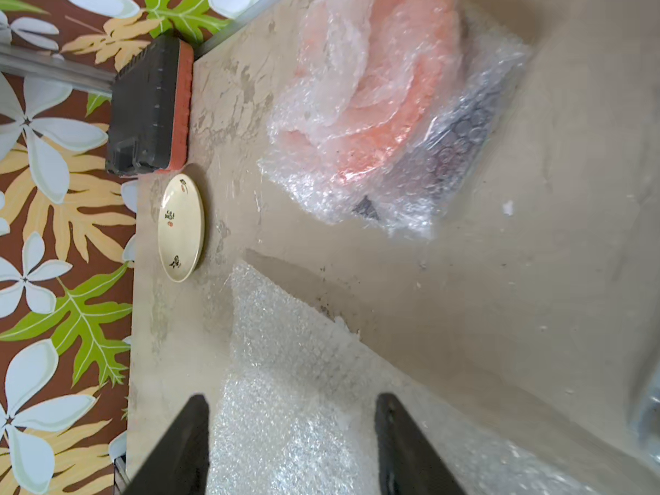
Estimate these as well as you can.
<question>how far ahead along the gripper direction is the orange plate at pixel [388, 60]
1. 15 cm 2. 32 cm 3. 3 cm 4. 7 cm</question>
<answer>1</answer>
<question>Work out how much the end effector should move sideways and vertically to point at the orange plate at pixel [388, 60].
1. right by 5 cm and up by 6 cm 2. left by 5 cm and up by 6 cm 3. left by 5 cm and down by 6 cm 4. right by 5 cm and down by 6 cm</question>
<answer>1</answer>
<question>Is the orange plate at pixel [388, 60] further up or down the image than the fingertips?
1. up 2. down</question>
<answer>1</answer>
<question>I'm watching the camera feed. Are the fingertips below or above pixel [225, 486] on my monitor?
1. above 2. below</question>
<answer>1</answer>
